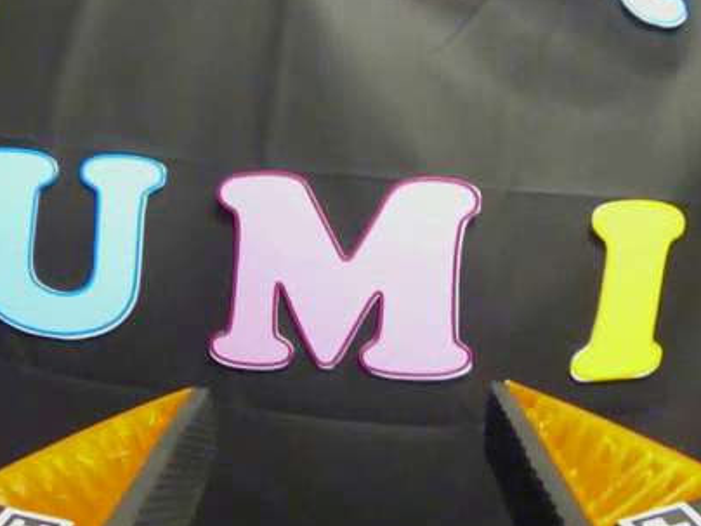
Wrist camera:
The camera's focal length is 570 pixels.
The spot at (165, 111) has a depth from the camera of 74.6 cm.
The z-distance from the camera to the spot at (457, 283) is 75.5 cm.
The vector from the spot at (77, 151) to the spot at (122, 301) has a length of 25.2 cm.
